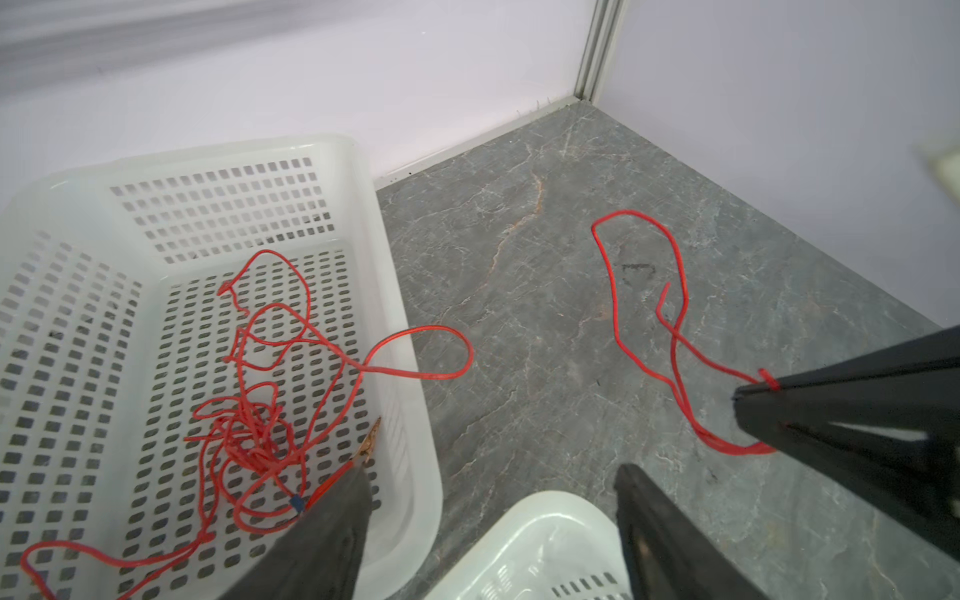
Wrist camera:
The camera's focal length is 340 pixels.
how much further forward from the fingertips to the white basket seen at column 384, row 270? 16.7 cm more.
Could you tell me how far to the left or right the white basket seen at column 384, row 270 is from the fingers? It comes to 7.2 cm left.
